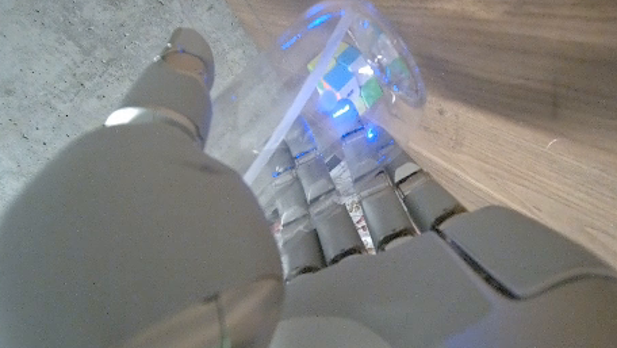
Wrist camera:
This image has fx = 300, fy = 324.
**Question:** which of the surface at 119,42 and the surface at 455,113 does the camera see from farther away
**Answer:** surface at 119,42

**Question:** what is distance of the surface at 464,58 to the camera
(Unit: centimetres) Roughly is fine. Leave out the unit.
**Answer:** 17

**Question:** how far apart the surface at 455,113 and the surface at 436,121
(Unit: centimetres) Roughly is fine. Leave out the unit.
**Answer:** 3

